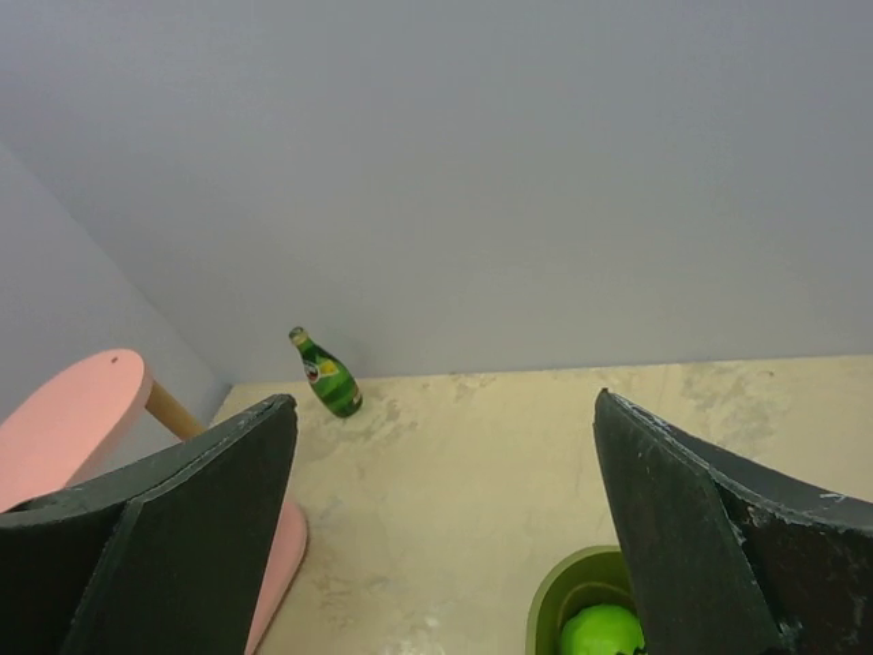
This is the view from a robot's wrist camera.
**Question:** Which of the bottle and the green fruit located at x=602, y=628 is at the greater distance from the camera?
**Answer:** bottle

**Question:** For a two-finger grasp, how wide is the bottle, in m? A rough figure will do. Number only.
**Answer:** 0.06

**Question:** dist the green fruit located at x=602, y=628 to the bottle located at x=329, y=375, in m? A rough figure will do. Number only.
**Answer:** 0.56

